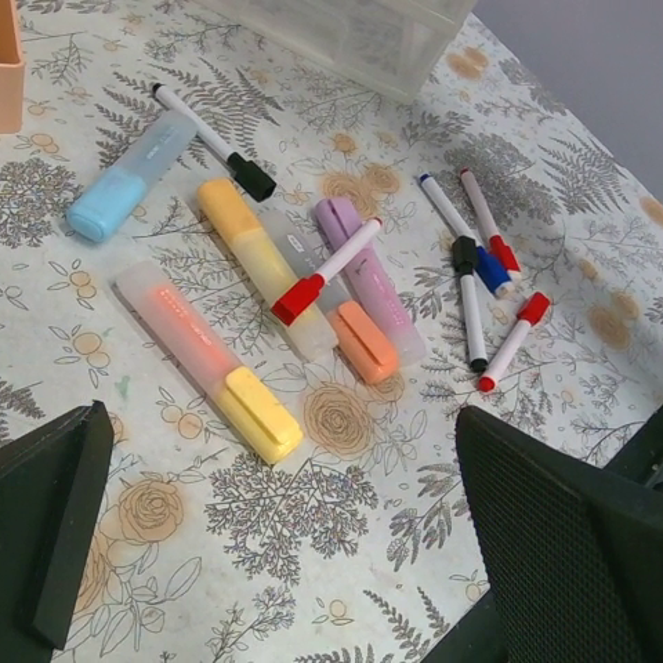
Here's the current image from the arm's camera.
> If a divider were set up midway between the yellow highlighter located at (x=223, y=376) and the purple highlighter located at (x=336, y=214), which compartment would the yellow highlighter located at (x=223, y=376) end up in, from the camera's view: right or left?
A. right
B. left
B. left
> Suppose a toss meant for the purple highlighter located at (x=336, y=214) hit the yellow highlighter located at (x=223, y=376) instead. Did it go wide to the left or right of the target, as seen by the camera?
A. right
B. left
B. left
